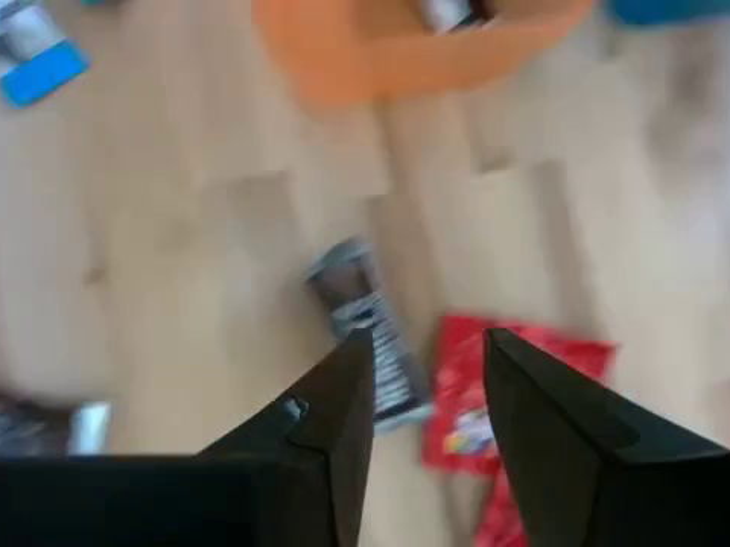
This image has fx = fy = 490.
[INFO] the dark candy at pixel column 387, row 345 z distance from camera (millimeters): 216
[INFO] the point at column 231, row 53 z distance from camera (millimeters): 230
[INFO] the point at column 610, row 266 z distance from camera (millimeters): 238
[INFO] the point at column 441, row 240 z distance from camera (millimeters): 233
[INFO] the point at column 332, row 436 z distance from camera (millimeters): 61
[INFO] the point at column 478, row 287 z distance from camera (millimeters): 233
